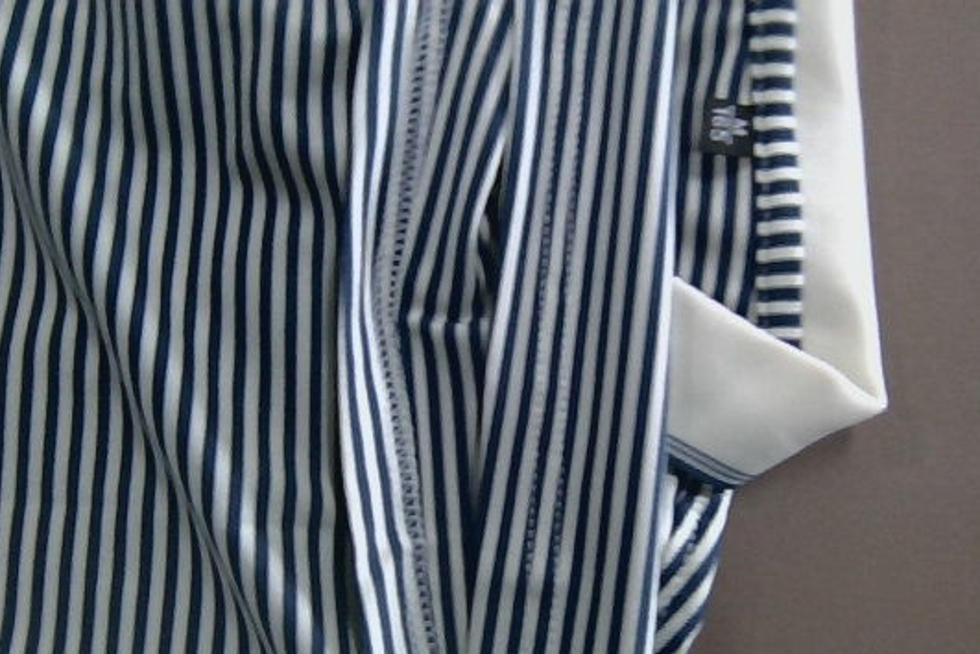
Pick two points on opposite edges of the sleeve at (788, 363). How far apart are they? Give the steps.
Actual size ~ 5.2 cm
Edges: (670, 358), (880, 367)
Apparent size = sqrt((880 - 670)**2 + (367 - 358)**2) = 210 px
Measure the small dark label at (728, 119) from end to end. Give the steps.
Actual size ~ 1.3 cm
Edges: (725, 152), (731, 101)
Apparent size = sqrt((731 - 725)**2 + (152 - 101)**2) = 51 px
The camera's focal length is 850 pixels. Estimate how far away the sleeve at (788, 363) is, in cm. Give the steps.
Distance from the camera = focal length * actual size / apparent size = 850 * 5.2 / 210 = 21.0 cm
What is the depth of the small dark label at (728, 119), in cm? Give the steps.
Distance from the camera = focal length * actual size / apparent size = 850 * 1.3 / 51 = 21.7 cm
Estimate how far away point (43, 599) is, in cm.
20.2
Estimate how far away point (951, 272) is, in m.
0.222
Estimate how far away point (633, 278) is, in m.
0.203
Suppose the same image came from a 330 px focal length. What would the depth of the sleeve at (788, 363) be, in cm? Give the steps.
Distance from the camera = focal length * actual size / apparent size = 330 * 5.2 / 210 = 8.2 cm
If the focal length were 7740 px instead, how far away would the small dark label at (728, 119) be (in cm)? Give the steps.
Distance from the camera = focal length * actual size / apparent size = 7740 * 1.3 / 51 = 197.3 cm
